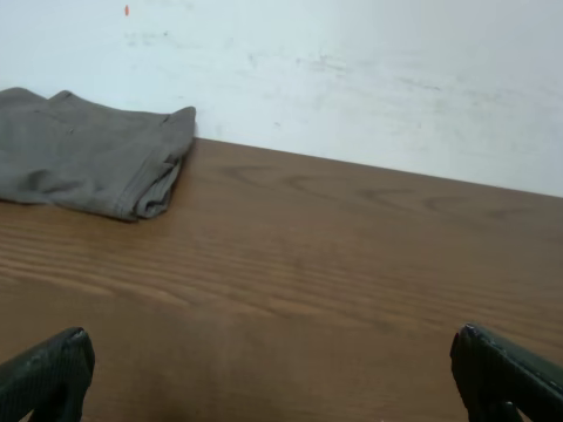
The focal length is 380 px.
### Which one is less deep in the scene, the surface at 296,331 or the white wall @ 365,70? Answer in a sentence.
From the camera's viewpoint, the closer of the surface at 296,331 and the white wall @ 365,70 is the surface at 296,331.

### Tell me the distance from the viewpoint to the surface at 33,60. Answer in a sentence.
From the lens, the surface at 33,60 is about 538 millimetres away.

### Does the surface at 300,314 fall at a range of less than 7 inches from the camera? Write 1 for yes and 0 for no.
0

